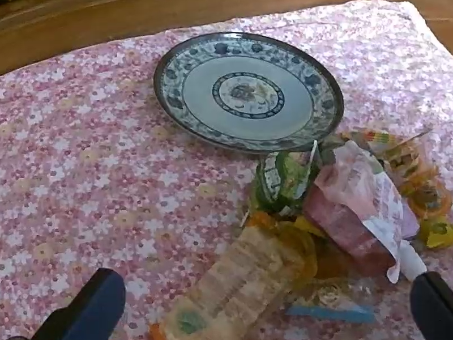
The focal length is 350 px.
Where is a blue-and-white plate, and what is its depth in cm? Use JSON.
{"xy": [240, 91], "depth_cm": 31.9}
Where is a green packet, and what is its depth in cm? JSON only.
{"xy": [285, 175], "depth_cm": 20.7}
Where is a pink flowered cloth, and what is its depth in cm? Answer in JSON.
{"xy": [55, 173], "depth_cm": 22.7}
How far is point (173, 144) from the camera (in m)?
0.265
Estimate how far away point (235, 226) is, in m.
0.228
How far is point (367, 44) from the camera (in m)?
0.432
